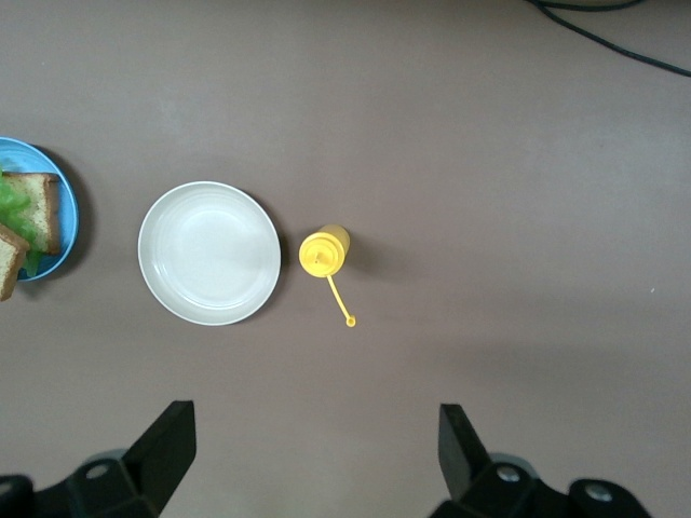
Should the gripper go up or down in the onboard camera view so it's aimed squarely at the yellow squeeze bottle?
up
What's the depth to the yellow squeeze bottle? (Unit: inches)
17 inches
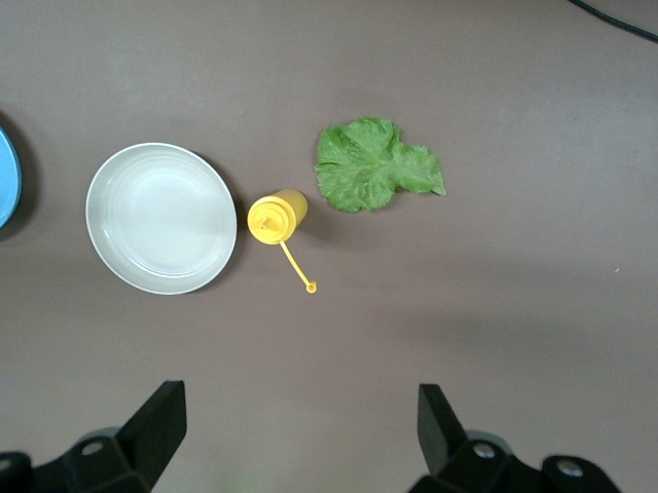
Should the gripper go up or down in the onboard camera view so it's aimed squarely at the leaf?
up
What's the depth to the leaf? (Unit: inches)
20 inches
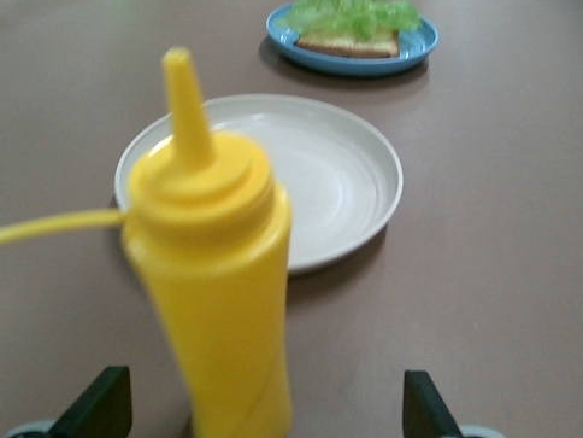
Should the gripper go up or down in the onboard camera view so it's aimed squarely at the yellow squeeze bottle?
up
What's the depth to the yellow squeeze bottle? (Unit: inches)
4 inches
